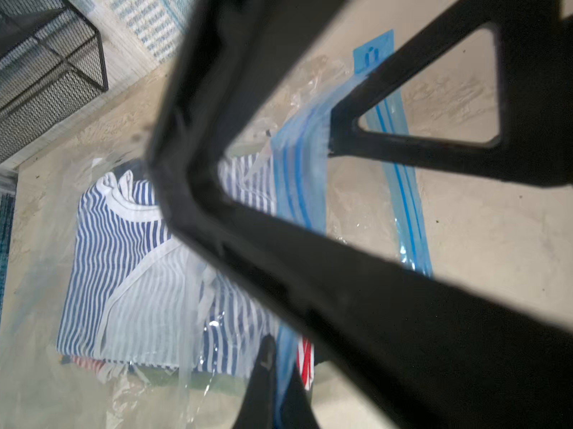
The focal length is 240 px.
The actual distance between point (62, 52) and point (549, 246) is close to 0.618 meters.
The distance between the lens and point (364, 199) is 0.252 meters.
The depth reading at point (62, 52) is 0.340 meters.
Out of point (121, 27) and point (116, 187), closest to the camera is point (116, 187).
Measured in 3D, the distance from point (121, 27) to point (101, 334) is 0.415 meters.
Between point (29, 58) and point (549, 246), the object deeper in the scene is point (29, 58).
